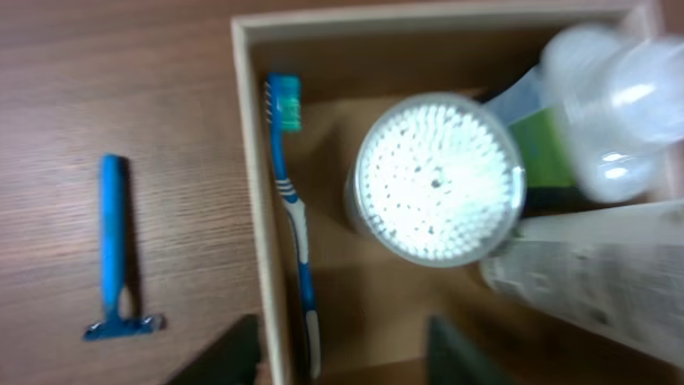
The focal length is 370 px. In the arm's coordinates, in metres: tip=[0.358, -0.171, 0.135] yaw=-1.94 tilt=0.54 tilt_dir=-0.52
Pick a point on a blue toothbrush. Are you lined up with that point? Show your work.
Blue toothbrush: at (282, 83)
Spot straight below the gripper: (322, 271)
Gap right in the image ~ -0.024 m
Gap up in the image ~ 0.101 m
Image right, in the arm's axes = (cos(yaw), sin(yaw)) = (cos(-1.94), sin(-1.94)) = (-0.361, -0.933)
Image up, in the arm's axes = (-sin(yaw), cos(yaw)) = (0.933, -0.361)
Move = gap right * image right + gap up * image up = -0.024 * (-0.361, -0.933) + 0.101 * (0.933, -0.361) = (0.103, -0.014) m
Target = tip + move = (0.358, -0.171) + (0.103, -0.014) = (0.461, -0.185) m
Length of the move = sqrt(0.103**2 + (-0.014)**2) = 0.104 m
Lined up (within 0.02 m)? 0.104 >= 0.02, so no
